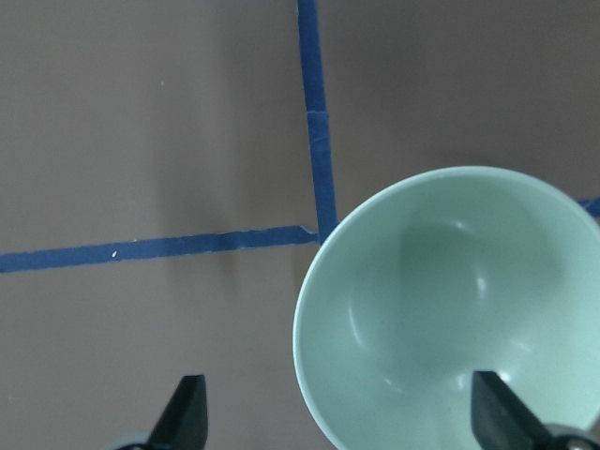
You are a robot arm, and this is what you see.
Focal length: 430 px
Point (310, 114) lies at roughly 21.0 cm from the camera.
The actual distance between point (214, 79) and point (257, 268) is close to 9.4 cm.
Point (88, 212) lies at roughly 21.5 cm from the camera.
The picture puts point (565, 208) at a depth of 16.3 cm.
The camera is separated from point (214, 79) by 20.7 cm.
